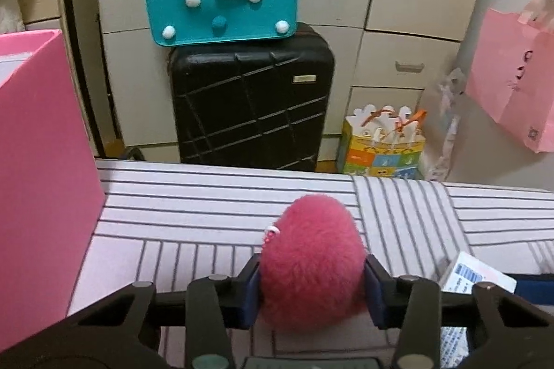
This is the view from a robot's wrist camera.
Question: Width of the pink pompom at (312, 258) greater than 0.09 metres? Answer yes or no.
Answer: no

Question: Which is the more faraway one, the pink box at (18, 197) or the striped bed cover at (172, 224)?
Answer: the striped bed cover

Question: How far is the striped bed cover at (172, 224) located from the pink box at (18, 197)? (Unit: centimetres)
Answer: 9.5 centimetres

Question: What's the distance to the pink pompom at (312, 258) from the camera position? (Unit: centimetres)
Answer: 13.5 centimetres

